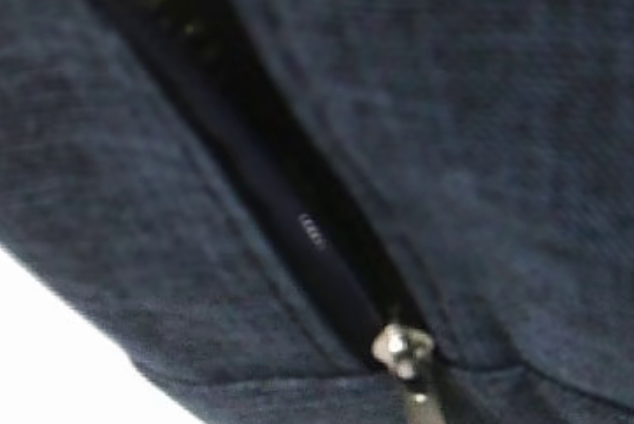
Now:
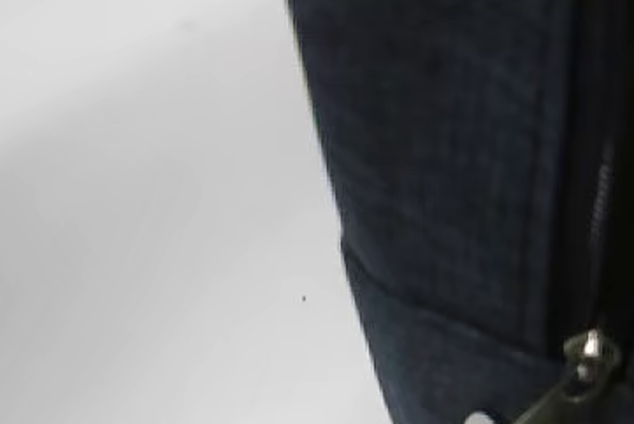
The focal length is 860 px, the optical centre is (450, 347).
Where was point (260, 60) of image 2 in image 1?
hidden
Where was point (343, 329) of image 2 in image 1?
hidden
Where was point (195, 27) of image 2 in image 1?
hidden
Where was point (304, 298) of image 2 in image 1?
hidden
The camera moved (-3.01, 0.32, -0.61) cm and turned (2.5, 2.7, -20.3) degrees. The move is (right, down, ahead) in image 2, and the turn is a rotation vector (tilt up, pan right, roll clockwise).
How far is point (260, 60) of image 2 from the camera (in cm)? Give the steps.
Same point in image 1: hidden, so can't triangulate
Depth ≈ 32.6 cm
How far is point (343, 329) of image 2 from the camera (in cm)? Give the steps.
Same point in image 1: hidden, so can't triangulate
Depth ≈ 23.6 cm
